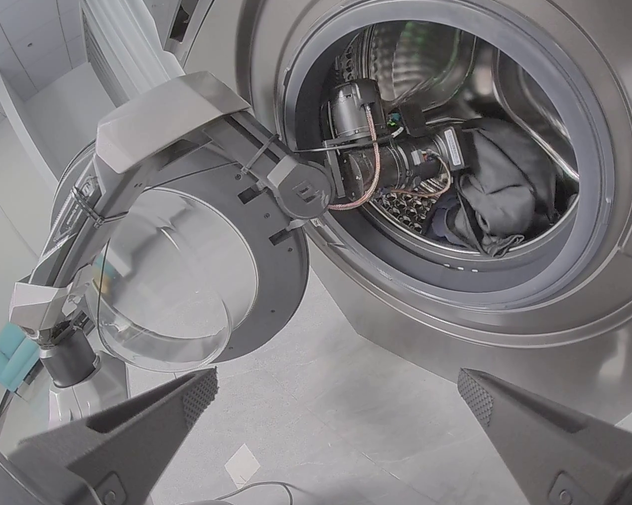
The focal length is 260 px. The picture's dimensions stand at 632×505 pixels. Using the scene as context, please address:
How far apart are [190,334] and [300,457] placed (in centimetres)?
38.2

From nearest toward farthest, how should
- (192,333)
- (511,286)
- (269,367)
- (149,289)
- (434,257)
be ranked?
(511,286)
(434,257)
(149,289)
(192,333)
(269,367)

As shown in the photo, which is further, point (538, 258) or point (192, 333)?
point (192, 333)

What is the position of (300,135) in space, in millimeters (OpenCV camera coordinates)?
(-19, -138, 288)

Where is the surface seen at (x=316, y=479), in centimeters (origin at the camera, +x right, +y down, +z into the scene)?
(-0.6, 49.7, 45.9)

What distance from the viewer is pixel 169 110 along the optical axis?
0.189 meters

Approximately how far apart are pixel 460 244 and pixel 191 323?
48.3cm

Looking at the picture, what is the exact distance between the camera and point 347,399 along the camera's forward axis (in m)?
0.580

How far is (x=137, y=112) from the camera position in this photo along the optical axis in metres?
0.178

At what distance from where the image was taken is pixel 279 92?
9.85 inches

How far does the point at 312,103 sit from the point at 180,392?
0.935ft

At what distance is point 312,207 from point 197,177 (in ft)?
0.632

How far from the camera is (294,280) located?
429mm

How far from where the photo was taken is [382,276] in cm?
39.0

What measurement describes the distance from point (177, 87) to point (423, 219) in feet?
1.406

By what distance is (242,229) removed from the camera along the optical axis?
14.68 inches

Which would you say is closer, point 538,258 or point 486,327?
point 538,258

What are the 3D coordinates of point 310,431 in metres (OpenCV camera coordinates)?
(-0.018, 0.434, 0.558)

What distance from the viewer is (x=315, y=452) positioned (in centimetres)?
50.9

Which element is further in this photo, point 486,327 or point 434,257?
point 434,257

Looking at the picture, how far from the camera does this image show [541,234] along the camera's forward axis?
231mm

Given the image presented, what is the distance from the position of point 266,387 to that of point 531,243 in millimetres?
747

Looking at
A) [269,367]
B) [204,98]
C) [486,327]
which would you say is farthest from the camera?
[269,367]
